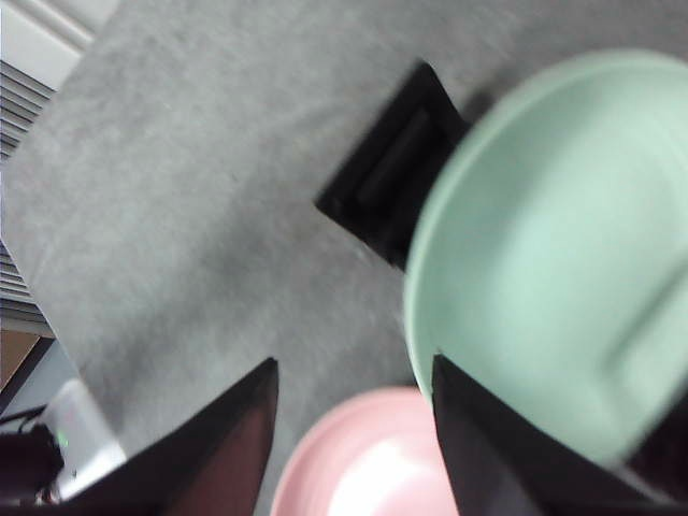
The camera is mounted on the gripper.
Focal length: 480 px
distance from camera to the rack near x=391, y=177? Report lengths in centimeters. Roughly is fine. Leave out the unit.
33
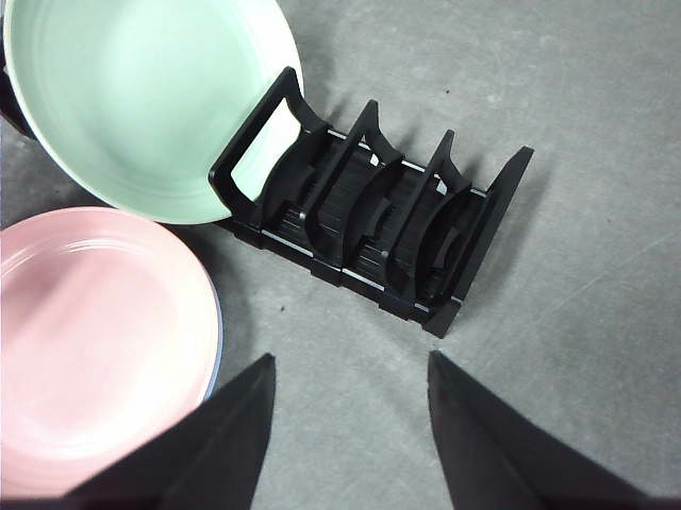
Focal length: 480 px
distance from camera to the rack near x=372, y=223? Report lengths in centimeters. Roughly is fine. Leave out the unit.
36
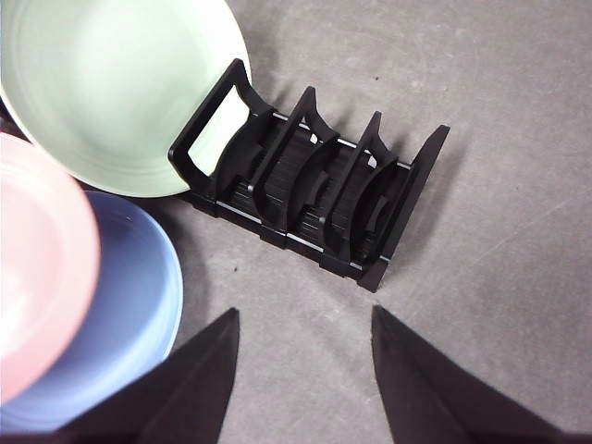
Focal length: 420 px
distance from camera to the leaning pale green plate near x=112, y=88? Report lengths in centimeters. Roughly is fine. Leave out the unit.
33
